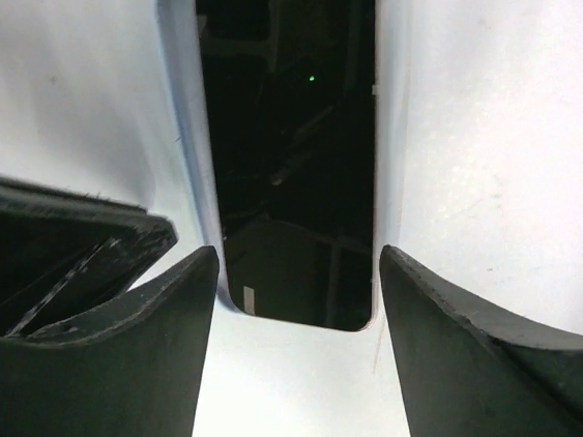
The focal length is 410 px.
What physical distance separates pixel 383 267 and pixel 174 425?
0.271ft

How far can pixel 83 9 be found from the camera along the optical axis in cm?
17.5

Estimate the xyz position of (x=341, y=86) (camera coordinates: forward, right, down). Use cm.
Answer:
(16.7, 2.0, -5.4)

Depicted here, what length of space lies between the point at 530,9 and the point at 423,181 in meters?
0.076

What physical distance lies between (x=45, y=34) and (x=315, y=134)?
0.414ft

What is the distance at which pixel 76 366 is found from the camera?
6.0 centimetres

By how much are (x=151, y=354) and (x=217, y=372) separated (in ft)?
0.509

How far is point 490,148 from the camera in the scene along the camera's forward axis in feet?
0.559

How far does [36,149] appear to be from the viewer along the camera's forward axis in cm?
20.1

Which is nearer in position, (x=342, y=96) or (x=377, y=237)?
(x=342, y=96)

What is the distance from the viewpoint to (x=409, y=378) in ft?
0.373

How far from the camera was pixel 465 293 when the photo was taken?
0.100 meters

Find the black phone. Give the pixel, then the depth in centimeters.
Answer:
[287, 146], 17.9 centimeters

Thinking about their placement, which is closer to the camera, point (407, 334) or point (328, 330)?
point (407, 334)

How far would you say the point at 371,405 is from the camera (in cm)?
22.6

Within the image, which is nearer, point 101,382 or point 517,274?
point 101,382

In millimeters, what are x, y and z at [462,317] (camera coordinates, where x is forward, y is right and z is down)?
(84, 35, 20)

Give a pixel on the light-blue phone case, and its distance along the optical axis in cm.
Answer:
(177, 115), 18.5 cm

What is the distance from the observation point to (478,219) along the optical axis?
18.2 centimetres
